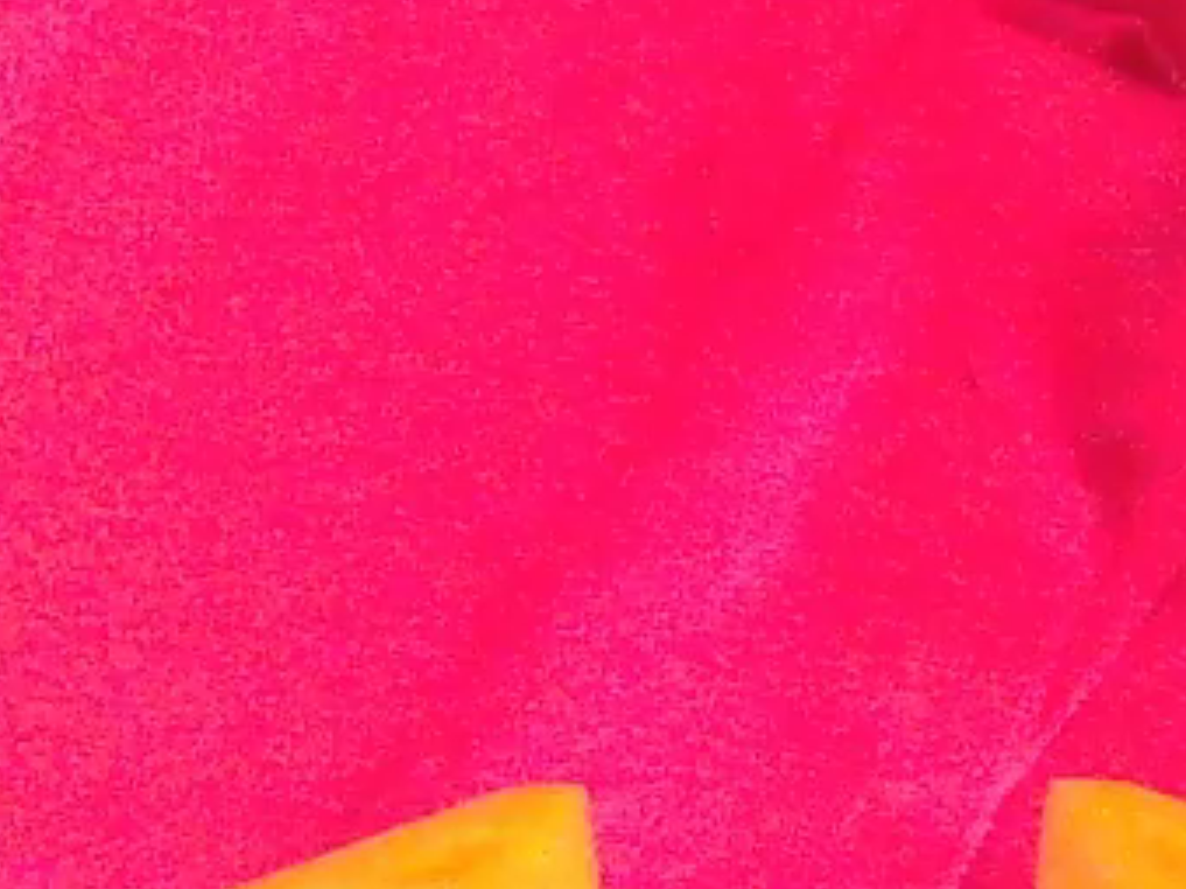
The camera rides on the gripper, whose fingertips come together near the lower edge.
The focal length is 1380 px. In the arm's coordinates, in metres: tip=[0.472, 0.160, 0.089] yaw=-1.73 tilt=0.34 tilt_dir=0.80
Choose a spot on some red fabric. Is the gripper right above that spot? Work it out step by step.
Red fabric: pixel (844, 173)
Spot straight below the gripper: (987, 472)
Error right in the image ~ -0.018 m
Error up in the image ~ 0.035 m
Image right, in the arm's axes = (cos(yaw), sin(yaw)) = (cos(-1.73), sin(-1.73)) = (-0.159, -0.987)
Image up, in the arm's axes = (-sin(yaw), cos(yaw)) = (0.987, -0.159)
Move = error right * image right + error up * image up = -0.018 * (-0.159, -0.987) + 0.035 * (0.987, -0.159) = (0.037, 0.012) m
New position = tip + move = (0.472, 0.160) + (0.037, 0.012) = (0.509, 0.172) m
Distance to move = sqrt(0.037**2 + 0.012**2) = 0.039 m
Lined up (within 0.02 m)? 0.039 >= 0.02, so no
